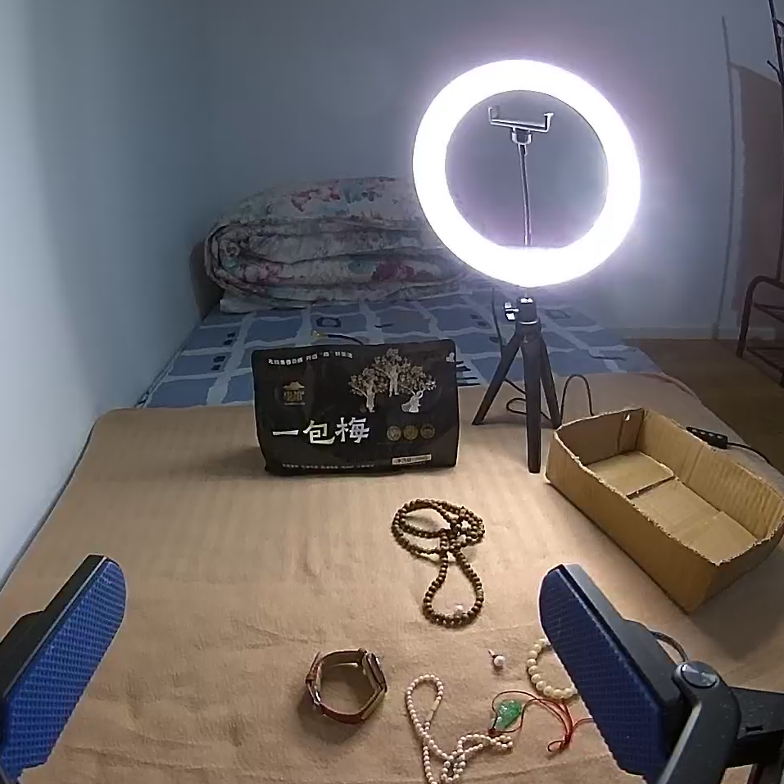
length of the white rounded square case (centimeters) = no white rounded square case in this image
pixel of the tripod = (532,368)
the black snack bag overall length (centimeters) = 23.9
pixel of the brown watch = (346,684)
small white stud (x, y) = (496,659)
